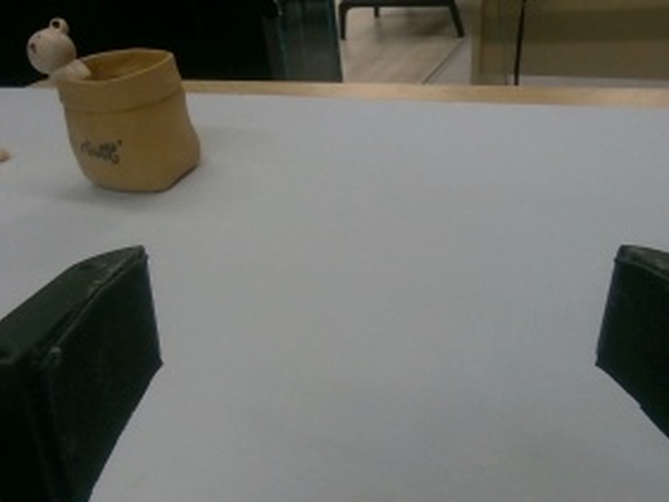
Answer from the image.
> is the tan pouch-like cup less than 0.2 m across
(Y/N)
Y
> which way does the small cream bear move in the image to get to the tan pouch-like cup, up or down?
down
